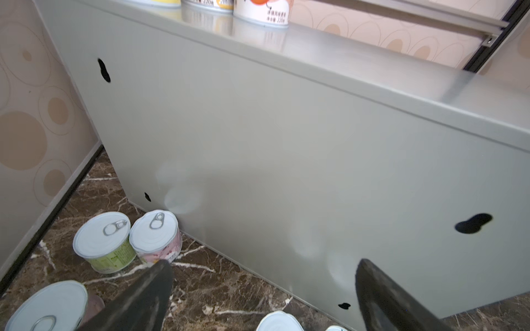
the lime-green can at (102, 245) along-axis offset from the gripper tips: 15 cm.
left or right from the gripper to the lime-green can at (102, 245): Left.
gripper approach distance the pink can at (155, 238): 17 cm.
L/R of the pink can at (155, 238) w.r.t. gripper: Left.
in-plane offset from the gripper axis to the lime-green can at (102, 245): Left: 25 cm; down: 15 cm.
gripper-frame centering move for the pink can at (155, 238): Left: 18 cm; down: 16 cm.
